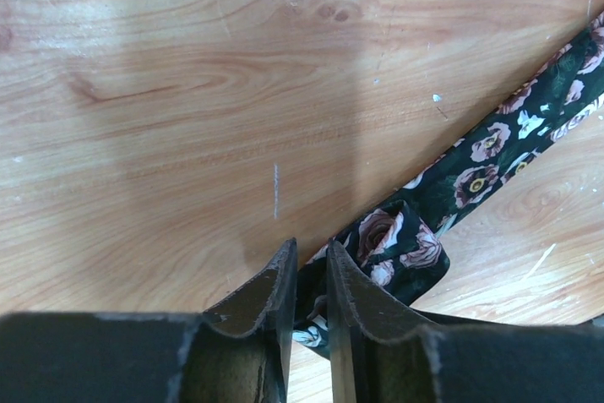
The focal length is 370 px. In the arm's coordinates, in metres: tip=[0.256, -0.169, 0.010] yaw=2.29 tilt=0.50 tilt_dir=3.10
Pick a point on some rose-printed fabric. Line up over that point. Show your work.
Rose-printed fabric: pixel (391, 244)
Where the gripper would land: (307, 240)
Error right in the picture ≈ 0.023 m
Error up in the picture ≈ 0.010 m
Picture right, in the arm's axes = (cos(yaw), sin(yaw)) = (cos(2.29), sin(2.29)) = (-0.659, 0.752)
Picture up, in the arm's axes = (-sin(yaw), cos(yaw)) = (-0.752, -0.659)
Move = error right · picture right + error up · picture up = 0.023 · (-0.659, 0.752) + 0.010 · (-0.752, -0.659) = (-0.023, 0.011) m
New position = tip + move = (0.256, -0.169) + (-0.023, 0.011) = (0.233, -0.158) m
Length of the move = √((-0.023)² + 0.011²) = 0.025 m
Lined up already (within 0.02 m)? 0.025 ≥ 0.02, so no
